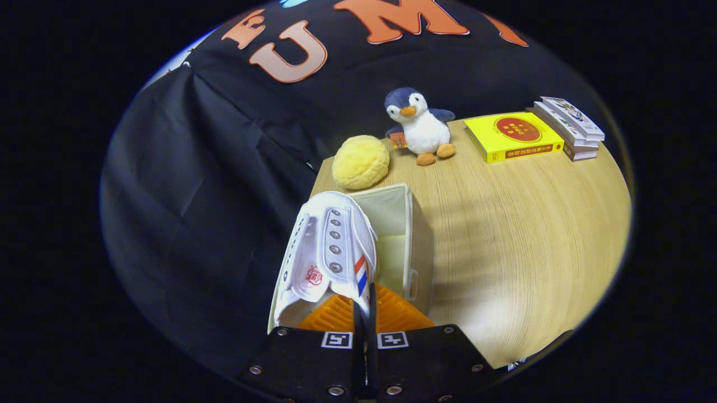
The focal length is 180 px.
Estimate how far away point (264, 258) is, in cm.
76.1
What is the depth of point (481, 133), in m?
0.360
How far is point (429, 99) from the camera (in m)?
0.508
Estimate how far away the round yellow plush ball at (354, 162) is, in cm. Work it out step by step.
Physical size ≈ 14.2 cm
Edge pixels: (333, 162), (389, 162)
Size in pixels = 389 − 333 = 56 px
Distance from the camera = focal length × physical size / size in pixels = 180 × 14.2 / 56 = 45.6 cm
